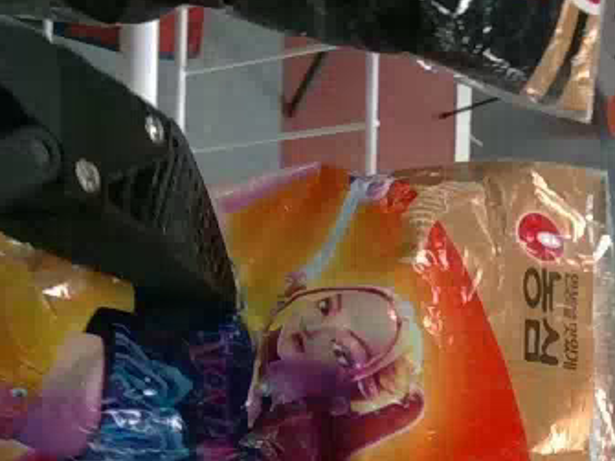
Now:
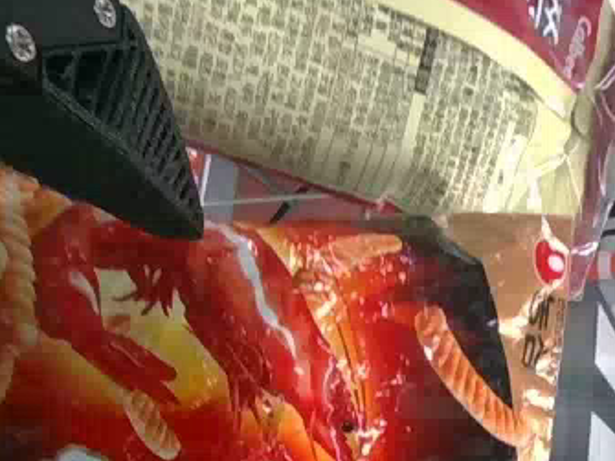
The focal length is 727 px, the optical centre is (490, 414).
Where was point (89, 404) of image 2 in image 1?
out of view
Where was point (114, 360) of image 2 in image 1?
out of view
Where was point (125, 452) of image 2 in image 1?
out of view
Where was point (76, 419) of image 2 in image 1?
out of view
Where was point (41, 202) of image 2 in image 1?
out of view
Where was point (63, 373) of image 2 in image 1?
out of view
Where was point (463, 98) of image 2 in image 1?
out of view
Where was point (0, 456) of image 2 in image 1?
out of view
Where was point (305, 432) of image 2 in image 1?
out of view
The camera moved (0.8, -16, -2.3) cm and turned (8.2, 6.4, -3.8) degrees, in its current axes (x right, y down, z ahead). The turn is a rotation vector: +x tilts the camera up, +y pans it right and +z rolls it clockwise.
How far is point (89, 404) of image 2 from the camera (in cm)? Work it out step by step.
Same point in image 1: out of view, so can't triangulate
Depth by eye ≈ 17.8 cm
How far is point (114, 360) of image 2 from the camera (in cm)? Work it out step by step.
Same point in image 1: out of view, so can't triangulate
Depth by eye ≈ 17.9 cm
